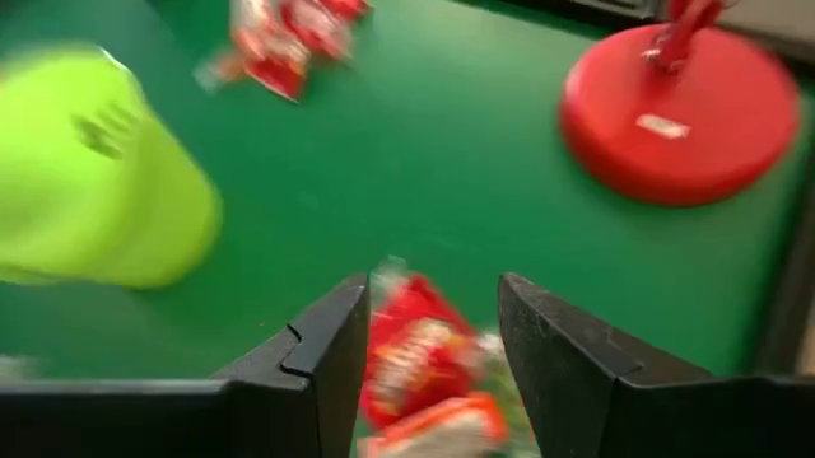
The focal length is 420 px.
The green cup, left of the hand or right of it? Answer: left
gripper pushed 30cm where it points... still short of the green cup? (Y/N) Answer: N
